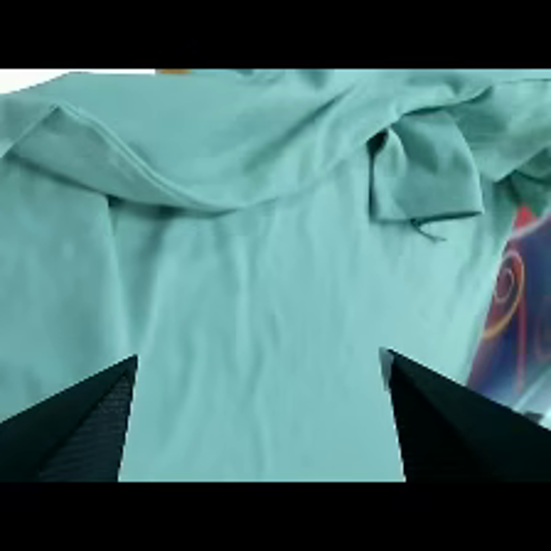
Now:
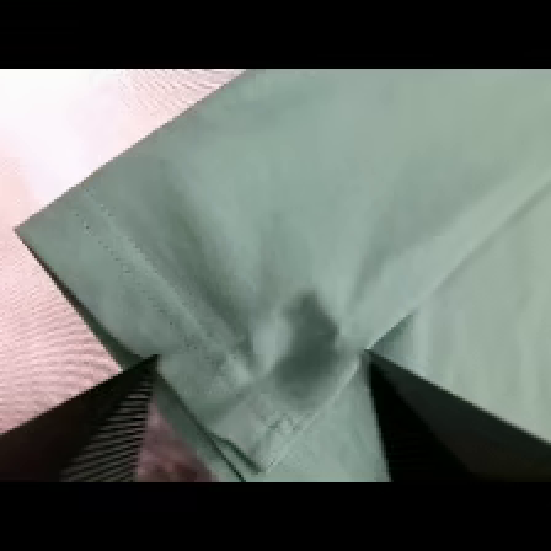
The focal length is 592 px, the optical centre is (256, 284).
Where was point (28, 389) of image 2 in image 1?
out of view
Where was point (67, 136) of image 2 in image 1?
out of view
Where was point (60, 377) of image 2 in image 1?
out of view
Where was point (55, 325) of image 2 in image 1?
out of view
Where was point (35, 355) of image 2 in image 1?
out of view
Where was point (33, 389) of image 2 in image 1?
out of view
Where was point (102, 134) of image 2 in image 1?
out of view
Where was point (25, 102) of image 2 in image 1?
out of view
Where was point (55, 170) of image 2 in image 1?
out of view
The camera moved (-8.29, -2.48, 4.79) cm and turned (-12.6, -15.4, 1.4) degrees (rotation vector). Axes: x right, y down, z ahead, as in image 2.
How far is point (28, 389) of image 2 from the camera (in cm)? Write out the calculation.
Same point in image 1: out of view, so can't triangulate
Depth ≈ 18.7 cm
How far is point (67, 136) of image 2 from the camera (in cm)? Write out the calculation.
Same point in image 1: out of view, so can't triangulate
Depth ≈ 18.1 cm
